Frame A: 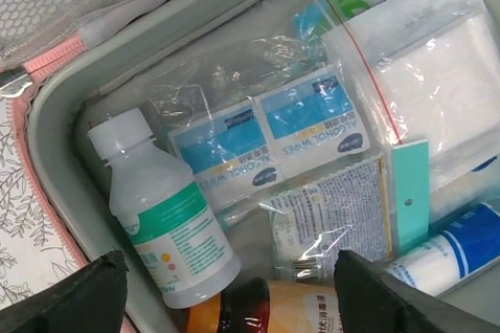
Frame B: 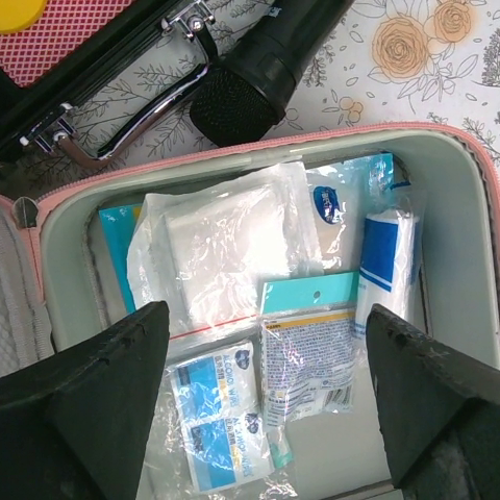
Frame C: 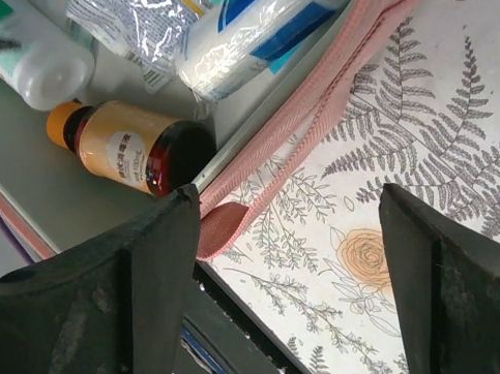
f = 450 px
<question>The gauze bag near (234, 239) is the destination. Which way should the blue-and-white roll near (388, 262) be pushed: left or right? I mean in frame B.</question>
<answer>left</answer>
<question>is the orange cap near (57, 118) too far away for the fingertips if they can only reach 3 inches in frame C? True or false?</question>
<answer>true</answer>
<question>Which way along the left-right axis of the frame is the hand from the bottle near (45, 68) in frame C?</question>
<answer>right</answer>
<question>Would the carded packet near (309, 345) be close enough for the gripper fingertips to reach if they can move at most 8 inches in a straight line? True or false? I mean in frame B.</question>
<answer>true</answer>
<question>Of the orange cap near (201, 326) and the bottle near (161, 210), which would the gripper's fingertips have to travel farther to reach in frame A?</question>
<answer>orange cap</answer>
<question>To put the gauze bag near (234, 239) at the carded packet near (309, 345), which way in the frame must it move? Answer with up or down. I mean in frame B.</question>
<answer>down</answer>
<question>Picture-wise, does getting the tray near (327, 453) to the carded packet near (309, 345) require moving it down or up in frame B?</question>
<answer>up</answer>
